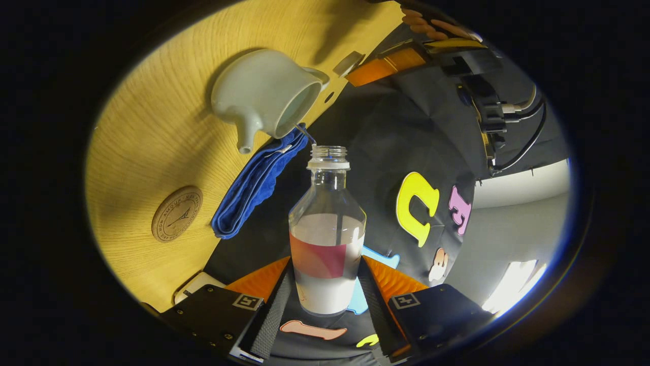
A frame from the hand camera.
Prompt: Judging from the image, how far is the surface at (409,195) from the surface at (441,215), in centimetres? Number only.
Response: 30.6

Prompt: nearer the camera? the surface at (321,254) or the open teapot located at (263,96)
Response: open teapot located at (263,96)

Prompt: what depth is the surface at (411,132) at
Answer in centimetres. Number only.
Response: 63.8

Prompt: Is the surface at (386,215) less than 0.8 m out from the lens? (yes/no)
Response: Yes.

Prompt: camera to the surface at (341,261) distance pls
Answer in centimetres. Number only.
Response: 10.1

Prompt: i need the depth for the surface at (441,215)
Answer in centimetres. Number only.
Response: 73.3

